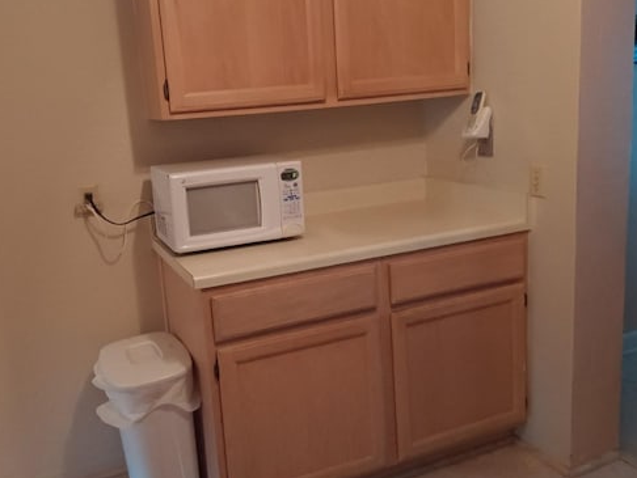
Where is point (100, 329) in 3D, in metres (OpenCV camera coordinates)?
(-0.81, 0.34, 2.40)

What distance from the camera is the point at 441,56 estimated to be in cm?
243

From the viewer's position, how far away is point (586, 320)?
2.30 metres

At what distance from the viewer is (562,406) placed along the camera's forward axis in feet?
7.81

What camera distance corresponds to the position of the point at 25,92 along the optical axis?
7.04 ft

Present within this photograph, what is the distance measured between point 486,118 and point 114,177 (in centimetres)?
137

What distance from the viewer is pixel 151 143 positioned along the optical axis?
2360mm

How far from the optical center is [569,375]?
2.34 m

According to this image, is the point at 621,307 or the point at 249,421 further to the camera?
the point at 621,307

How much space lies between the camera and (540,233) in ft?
7.65

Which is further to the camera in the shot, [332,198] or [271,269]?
[332,198]

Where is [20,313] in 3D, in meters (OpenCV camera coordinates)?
(-1.05, 0.26, 2.27)

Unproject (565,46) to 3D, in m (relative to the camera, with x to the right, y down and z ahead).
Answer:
(0.78, -0.61, 2.09)

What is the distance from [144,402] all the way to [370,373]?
73 centimetres

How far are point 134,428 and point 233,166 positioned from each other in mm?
891

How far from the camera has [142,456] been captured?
82.3 inches

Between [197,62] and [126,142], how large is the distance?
18.0 inches

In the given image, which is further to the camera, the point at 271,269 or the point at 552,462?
the point at 552,462

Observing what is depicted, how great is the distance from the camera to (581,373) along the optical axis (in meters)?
2.35

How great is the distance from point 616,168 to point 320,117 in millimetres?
1090

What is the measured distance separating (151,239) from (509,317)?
1.34 metres
